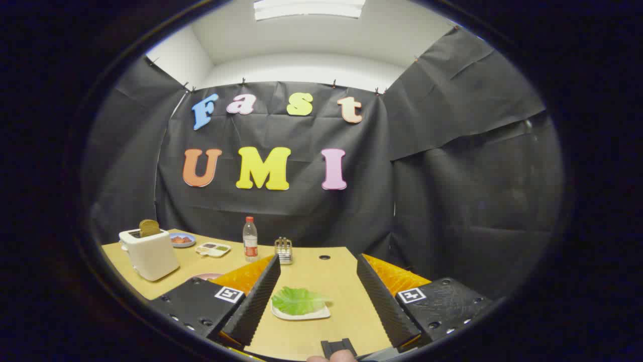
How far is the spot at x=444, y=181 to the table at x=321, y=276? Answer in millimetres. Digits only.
708
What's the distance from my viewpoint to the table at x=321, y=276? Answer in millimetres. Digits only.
513
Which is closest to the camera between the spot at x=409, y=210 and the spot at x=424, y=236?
spot at x=424, y=236
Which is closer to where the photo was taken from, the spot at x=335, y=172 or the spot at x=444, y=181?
spot at x=444, y=181
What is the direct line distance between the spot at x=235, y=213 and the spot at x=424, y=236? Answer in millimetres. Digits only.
1126
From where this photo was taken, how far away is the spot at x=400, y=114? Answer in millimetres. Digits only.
913
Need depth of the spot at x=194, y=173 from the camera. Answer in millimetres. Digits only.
850
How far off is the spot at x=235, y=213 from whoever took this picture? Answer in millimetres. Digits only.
900
